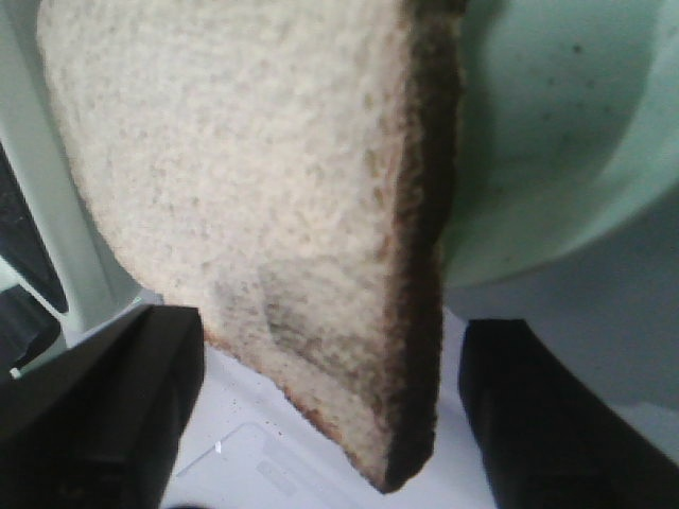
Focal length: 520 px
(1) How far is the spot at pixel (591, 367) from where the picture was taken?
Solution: Around 12.3cm
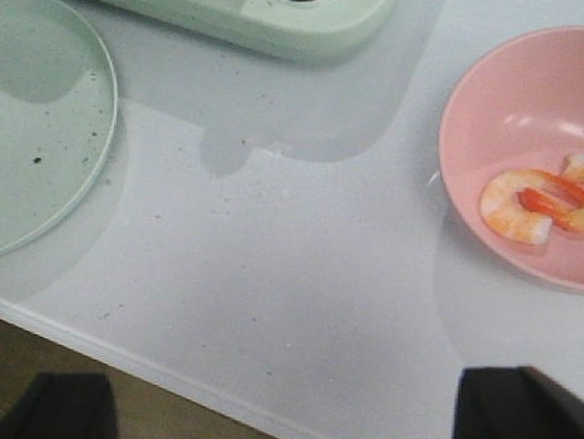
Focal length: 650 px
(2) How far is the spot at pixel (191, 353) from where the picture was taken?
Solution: Around 34.3cm
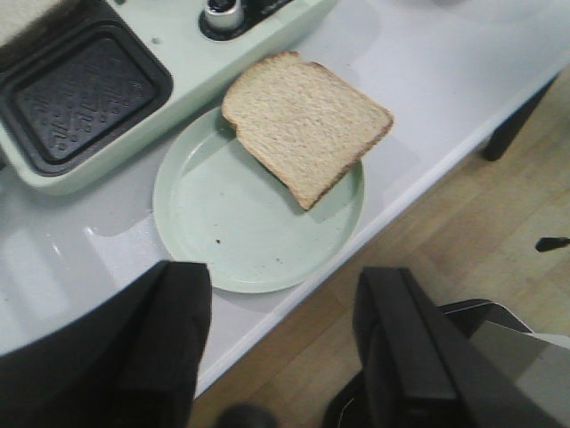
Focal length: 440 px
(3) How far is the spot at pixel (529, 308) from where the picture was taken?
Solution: Around 107.9cm
